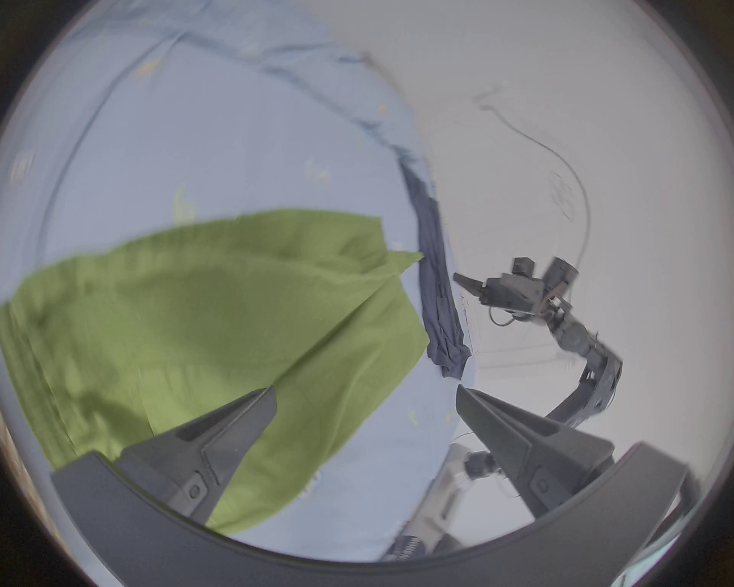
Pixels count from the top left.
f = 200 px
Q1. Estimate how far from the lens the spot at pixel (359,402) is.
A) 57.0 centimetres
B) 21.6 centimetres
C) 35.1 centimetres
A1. B) 21.6 centimetres

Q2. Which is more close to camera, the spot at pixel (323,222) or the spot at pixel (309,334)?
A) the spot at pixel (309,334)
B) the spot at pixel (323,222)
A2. A) the spot at pixel (309,334)

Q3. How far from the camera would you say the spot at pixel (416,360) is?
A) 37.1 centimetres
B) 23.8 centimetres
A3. A) 37.1 centimetres

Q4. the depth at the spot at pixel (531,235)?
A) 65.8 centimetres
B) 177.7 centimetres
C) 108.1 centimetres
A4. A) 65.8 centimetres

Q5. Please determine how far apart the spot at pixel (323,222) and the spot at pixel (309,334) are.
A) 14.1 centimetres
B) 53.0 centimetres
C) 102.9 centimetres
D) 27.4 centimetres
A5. A) 14.1 centimetres

